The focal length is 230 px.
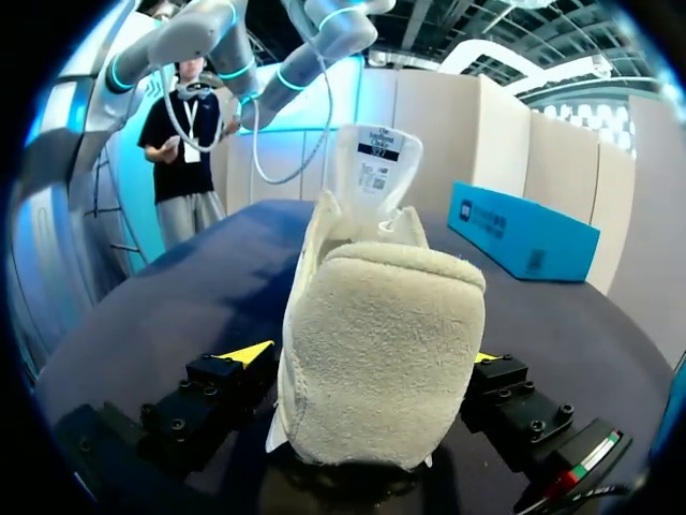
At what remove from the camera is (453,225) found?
609 mm

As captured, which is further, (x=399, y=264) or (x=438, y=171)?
(x=438, y=171)

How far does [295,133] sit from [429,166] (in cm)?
109.7

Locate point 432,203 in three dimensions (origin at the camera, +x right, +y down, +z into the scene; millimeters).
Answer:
(593, -483, 1685)

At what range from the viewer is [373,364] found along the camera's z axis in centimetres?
5.0

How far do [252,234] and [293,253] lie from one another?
13.6cm

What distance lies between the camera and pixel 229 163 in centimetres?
166.7

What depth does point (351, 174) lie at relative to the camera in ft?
0.59

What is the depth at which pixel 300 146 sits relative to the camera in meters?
1.60

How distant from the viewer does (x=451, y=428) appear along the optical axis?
110 millimetres

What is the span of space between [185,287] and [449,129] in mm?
1818

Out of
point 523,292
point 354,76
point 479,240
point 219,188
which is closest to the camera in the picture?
point 523,292

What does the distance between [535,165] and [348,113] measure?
1.73 meters

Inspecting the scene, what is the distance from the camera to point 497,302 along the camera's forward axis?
0.26 meters

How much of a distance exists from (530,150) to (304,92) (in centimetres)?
203.4

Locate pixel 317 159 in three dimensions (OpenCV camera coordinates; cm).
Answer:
(-33.4, -87.3, 172.1)

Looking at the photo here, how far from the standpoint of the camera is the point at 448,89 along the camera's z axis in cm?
126.5

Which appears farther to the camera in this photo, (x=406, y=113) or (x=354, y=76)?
(x=406, y=113)

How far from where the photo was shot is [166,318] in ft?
0.55

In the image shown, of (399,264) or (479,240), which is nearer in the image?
(399,264)

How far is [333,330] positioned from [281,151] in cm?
191.5

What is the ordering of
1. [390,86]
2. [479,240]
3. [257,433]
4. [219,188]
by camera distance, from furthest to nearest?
[219,188]
[390,86]
[479,240]
[257,433]

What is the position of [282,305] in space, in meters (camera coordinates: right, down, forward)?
(-0.079, 0.043, 0.224)
